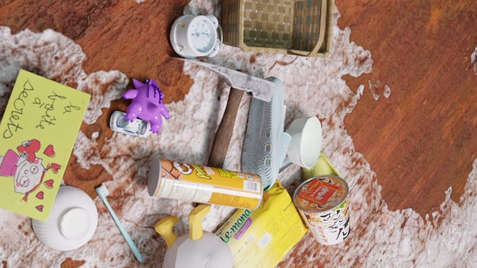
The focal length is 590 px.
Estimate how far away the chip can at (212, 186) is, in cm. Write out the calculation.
Opposite edges: (148, 175), (262, 194)
Real span across the line of sight ≈ 22.7 cm
Apparent span = sqrt((262 - 148)^2 + (194 - 175)^2) = 116 px
Distance from the camera = focal length * real span / apparent span = 590 * 22.7 / 116 = 115.5 cm
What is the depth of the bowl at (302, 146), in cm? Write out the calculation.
Opposite edges: (304, 117), (304, 168)
Real span across the line of sight ≈ 11.4 cm
Apparent span = 168 - 117 = 51 px
Distance from the camera = focal length * real span / apparent span = 590 * 11.4 / 51 = 131.9 cm
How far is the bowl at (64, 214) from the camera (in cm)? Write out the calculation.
Opposite edges: (86, 193), (44, 244)
Real span across the line of sight ≈ 11.7 cm
Apparent span = sqrt((86 - 44)^2 + (244 - 193)^2) = 66 px
Distance from the camera = focal length * real span / apparent span = 590 * 11.7 / 66 = 104.6 cm
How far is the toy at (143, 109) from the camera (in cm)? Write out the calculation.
Opposite edges: (152, 79), (152, 132)
Real span across the line of sight ≈ 9.8 cm
Apparent span = 132 - 79 = 53 px
Distance from the camera = focal length * real span / apparent span = 590 * 9.8 / 53 = 109.1 cm
